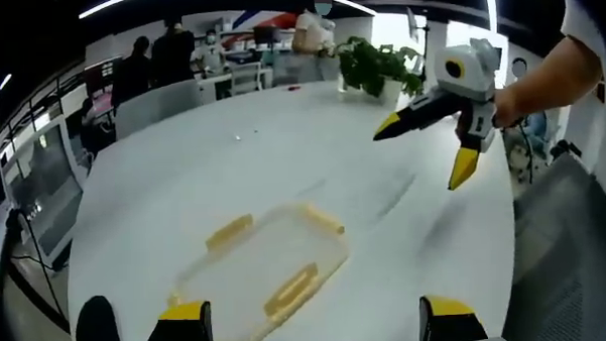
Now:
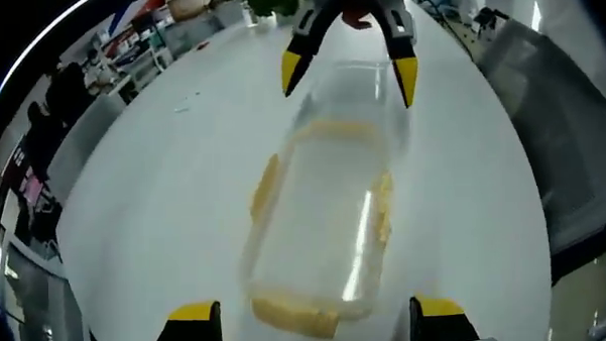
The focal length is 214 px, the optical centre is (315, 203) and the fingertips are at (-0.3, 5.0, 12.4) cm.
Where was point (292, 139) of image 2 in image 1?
[279, 208]
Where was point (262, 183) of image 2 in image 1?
[227, 228]
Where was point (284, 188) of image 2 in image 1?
[246, 241]
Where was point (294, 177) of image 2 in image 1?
[259, 236]
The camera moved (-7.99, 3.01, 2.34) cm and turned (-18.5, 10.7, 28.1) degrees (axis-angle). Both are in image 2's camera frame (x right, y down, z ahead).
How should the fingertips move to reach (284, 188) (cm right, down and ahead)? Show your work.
In image 1: (246, 241)
Lens distortion: small
Without the rotation = (246, 241) rotated by (18.5, -10.7, -28.1) degrees = (214, 213)
Parallax in x = 214 - 284 = -70 px
Pixels from centre = 214 - 315 = -101 px
Depth = (focal length * move right - pixels from centre * move ahead) / parallax = (214 * (-7.99) - (-101) * 2.34) / (-70) = (-1709.86 - (-236.34)) / (-70) = -1473.52 / (-70) = 21.1 cm
Right of the camera = (x - centre x) * depth / focal length = (284 - 315) * 21.1 / 214 = -3.1 cm
Down from the camera = (y - centre y) * depth / focal length = (188 - 203) * 21.1 / 214 = -1.5 cm
From the fingertips = (right, down, depth) - fingertips = (-3.1, -1.5, 21.1) - (-0.3, 5.0, 12.4) = (-2.8, -6.5, 8.7) cm
Would the fingertips close on that exact spot? no
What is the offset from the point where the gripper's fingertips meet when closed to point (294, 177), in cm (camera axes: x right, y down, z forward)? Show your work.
In image 1: (259, 236)
Lens distortion: small
Without the rotation = (259, 236) rotated by (18.5, -10.7, -28.1) degrees = (223, 203)
Parallax in x = 223 - 294 = -71 px
Pixels from centre = 223 - 315 = -92 px
Depth = (focal length * move right - pixels from centre * move ahead) / parallax = (214 * (-7.99) - (-92) * 2.34) / (-71) = (-1709.86 - (-215.28)) / (-71) = -1494.58 / (-71) = 21.1 cm
Right of the camera = (x - centre x) * depth / focal length = (294 - 315) * 21.1 / 214 = -2.1 cm
Down from the camera = (y - centre y) * depth / focal length = (177 - 203) * 21.1 / 214 = -2.6 cm
From the fingertips = (right, down, depth) - fingertips = (-2.1, -2.6, 21.1) - (-0.3, 5.0, 12.4) = (-1.8, -7.6, 8.7) cm
Would the fingertips close on that exact spot? no
